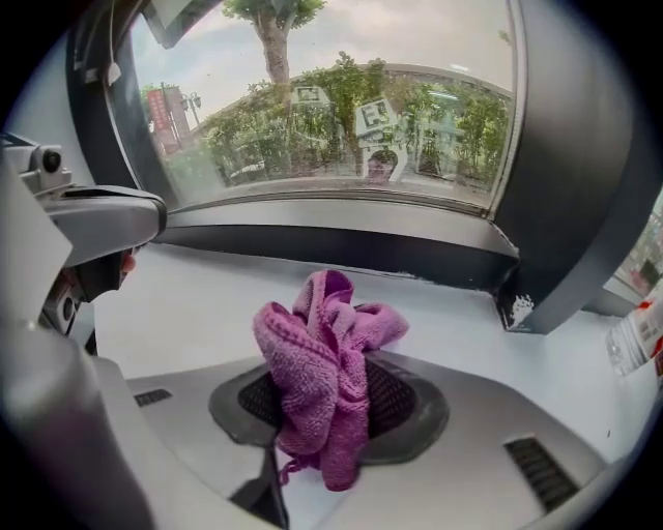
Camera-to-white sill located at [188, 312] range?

About 15 cm.

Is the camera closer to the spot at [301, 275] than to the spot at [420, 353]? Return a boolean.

false

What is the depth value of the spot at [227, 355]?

The camera is 12 cm from the spot at [227, 355].

